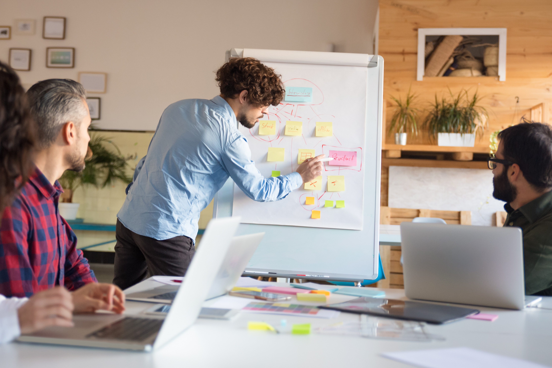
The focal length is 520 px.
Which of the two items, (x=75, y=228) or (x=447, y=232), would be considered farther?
(x=75, y=228)

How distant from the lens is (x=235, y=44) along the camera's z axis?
199 inches

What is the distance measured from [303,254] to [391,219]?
86.0 inches

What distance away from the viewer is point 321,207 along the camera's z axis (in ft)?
7.85

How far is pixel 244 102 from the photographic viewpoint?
88.8 inches

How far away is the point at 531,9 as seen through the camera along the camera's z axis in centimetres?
418

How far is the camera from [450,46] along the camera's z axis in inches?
167

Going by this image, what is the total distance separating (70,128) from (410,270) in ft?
3.38

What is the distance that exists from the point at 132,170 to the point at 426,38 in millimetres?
2920

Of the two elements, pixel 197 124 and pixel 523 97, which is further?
pixel 523 97

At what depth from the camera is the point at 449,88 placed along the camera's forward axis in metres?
4.26

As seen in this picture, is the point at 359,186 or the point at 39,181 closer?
the point at 39,181

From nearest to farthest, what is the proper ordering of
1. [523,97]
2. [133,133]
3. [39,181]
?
[39,181]
[523,97]
[133,133]

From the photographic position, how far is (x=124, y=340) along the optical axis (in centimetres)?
88

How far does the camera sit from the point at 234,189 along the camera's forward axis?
2.41 meters

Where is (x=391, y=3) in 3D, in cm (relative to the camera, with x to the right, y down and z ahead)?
(93, -146, 425)

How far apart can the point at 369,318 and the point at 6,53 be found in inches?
204

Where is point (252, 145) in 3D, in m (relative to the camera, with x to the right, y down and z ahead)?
(-0.11, -0.18, 2.43)

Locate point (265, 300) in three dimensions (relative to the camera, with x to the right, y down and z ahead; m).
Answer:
(-0.03, 0.31, 1.39)

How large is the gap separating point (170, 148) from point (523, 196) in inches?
53.1

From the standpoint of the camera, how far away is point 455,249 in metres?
1.38

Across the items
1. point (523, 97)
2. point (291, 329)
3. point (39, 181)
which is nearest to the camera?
point (291, 329)

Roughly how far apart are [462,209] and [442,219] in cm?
47
